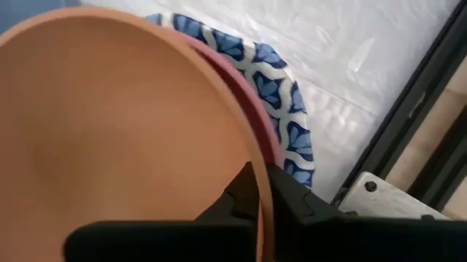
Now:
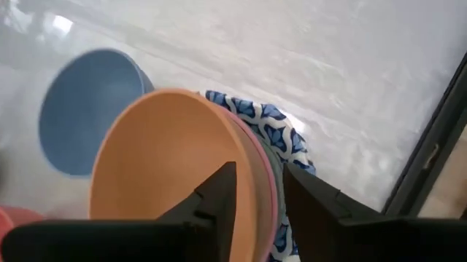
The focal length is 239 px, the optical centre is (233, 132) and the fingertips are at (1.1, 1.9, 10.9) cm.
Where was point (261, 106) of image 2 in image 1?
[255, 46]
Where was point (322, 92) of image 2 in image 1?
[308, 23]
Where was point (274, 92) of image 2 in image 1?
[249, 18]
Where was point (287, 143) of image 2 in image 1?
[283, 100]
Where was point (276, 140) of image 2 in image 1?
[267, 93]
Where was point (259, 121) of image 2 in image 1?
[248, 67]
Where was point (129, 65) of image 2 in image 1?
out of view
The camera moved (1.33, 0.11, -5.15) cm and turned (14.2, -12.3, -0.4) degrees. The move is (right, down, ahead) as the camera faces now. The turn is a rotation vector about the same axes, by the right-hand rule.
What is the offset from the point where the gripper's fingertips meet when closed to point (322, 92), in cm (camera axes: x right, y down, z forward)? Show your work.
In image 1: (308, 23)
Lens distortion: small
Corrected for the turn = (308, 23) rotated by (-14.2, 12.3, 0.4) degrees = (361, 83)
Disparity in x = 361 - 322 = 39 px
Pixels from centre = 361 - 233 = 128 px
Depth = (focal length · move right - pixels from centre · move ahead) / disparity = (239 · 1.33 - 128 · (-5.15)) / 39 = (317.87 - (-659.2)) / 39 = 977.07 / 39 = 25.1 cm
Right of the camera = (x - centre x) · depth / focal length = (322 - 233) · 25.1 / 239 = 9.3 cm
Down from the camera = (y - centre y) · depth / focal length = (92 - 132) · 25.1 / 239 = -4.2 cm
From the fingertips = (right, down, depth) - fingertips = (9.3, -4.2, 25.1) - (1.1, 1.9, 10.9) = (8.2, -6.1, 14.2) cm
Would the fingertips close on that exact spot? no
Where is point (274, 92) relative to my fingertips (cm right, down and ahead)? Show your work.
In image 1: (249, 18)
Lens distortion: small
Corrected for the turn = (249, 18) rotated by (-14.2, 12.3, 0.4) degrees = (299, 82)
Disparity in x = 299 - 274 = 25 px
Pixels from centre = 299 - 233 = 66 px
Depth = (focal length · move right - pixels from centre · move ahead) / disparity = (239 · 1.33 - 66 · (-5.15)) / 25 = (317.87 - (-339.9)) / 25 = 657.77 / 25 = 26.3 cm
Right of the camera = (x - centre x) · depth / focal length = (274 - 233) · 26.3 / 239 = 4.5 cm
Down from the camera = (y - centre y) · depth / focal length = (92 - 132) · 26.3 / 239 = -4.4 cm
From the fingertips = (right, down, depth) - fingertips = (4.5, -4.4, 26.3) - (1.1, 1.9, 10.9) = (3.4, -6.3, 15.4) cm
Would the fingertips close on that exact spot? no
